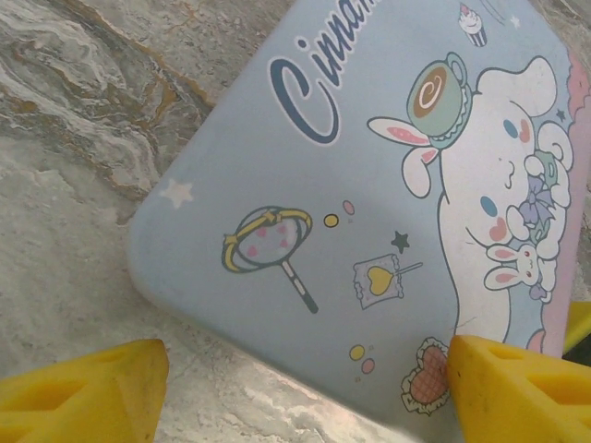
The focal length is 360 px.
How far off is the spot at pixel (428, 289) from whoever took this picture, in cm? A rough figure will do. Roughly 10 centimetres
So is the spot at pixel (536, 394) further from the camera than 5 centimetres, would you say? Yep
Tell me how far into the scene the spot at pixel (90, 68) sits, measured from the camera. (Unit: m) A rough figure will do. Roughly 0.14 metres
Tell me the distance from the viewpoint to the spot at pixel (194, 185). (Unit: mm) Roughly 76 millimetres
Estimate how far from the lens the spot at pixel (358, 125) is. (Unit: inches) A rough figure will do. Roughly 4 inches
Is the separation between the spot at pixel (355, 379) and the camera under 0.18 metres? Yep
